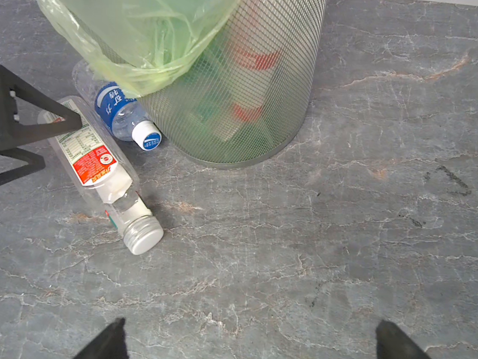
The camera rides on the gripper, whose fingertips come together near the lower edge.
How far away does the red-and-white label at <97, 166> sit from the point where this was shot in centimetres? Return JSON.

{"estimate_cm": 32.6}

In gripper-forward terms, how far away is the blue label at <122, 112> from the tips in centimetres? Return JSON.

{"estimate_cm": 29.3}

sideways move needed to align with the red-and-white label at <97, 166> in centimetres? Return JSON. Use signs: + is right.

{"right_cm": -17.7}

